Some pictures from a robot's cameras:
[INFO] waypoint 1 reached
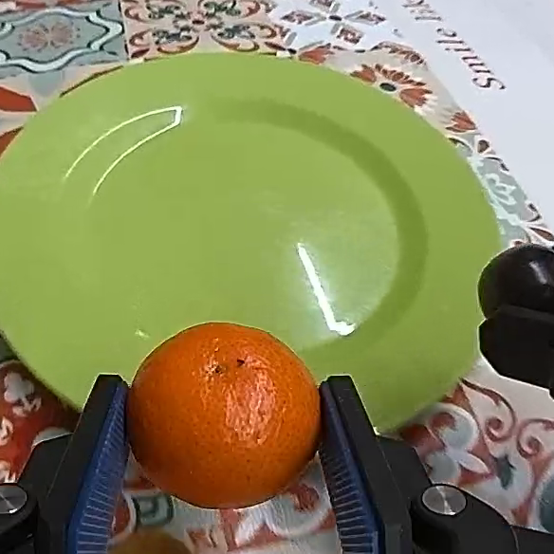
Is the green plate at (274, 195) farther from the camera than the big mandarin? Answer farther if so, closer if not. farther
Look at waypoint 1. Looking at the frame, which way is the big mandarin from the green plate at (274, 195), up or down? down
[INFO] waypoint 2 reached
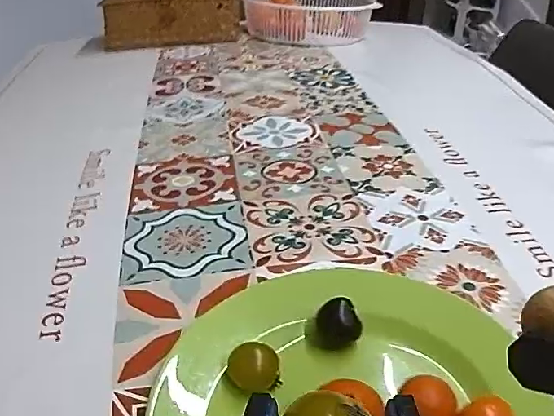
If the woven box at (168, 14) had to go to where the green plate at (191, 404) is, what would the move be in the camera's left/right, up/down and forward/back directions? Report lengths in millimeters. right: 216, down: 536, back: 524
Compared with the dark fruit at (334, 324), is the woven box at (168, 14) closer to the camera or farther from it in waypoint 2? farther
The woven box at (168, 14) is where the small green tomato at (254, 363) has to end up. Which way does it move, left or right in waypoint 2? left
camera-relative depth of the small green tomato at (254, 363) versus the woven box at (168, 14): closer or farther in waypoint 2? closer
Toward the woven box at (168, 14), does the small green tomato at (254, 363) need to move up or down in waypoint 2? up
